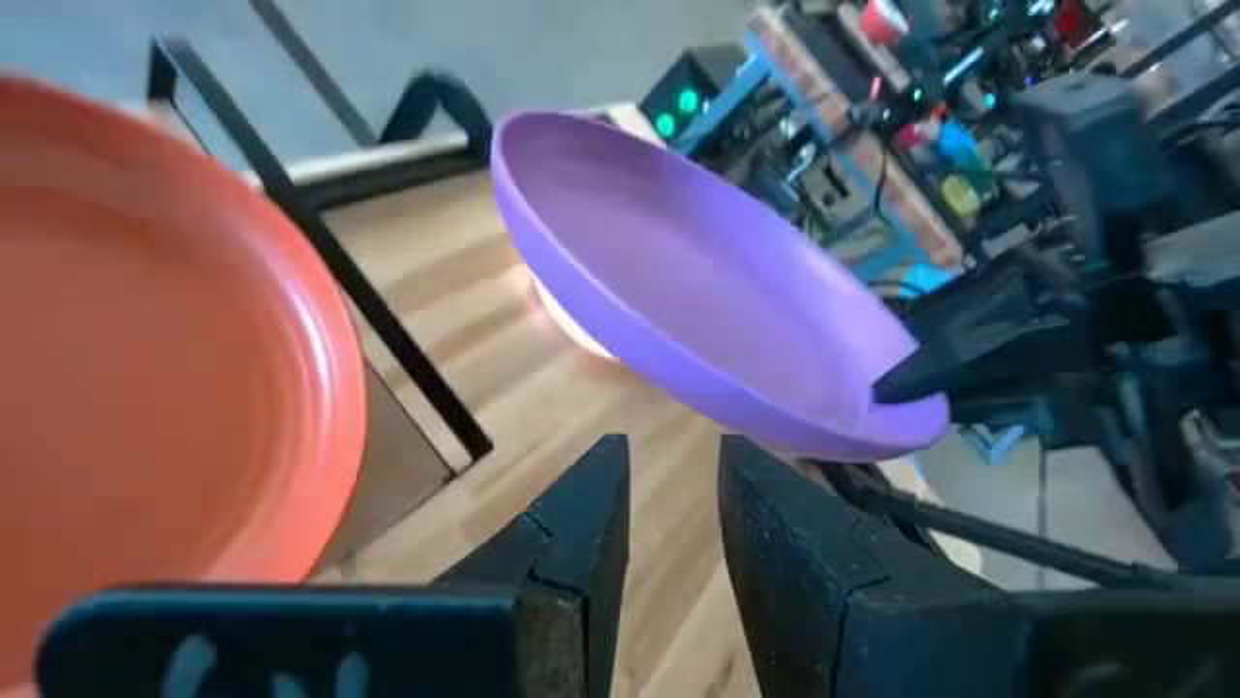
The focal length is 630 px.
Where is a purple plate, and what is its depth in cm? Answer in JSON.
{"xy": [700, 287], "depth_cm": 26.7}
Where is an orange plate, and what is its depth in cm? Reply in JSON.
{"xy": [183, 388], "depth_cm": 20.3}
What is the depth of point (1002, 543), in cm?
63.2
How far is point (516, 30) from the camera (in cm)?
245.1
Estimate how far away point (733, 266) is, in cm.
29.4
